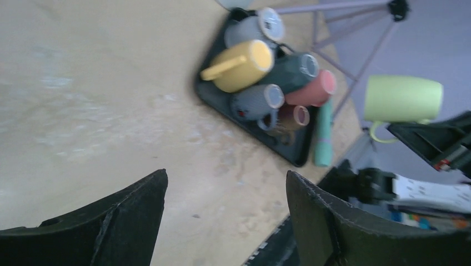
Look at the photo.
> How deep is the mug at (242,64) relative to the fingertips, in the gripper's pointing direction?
278 mm
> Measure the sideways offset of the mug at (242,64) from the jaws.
Right 15 mm
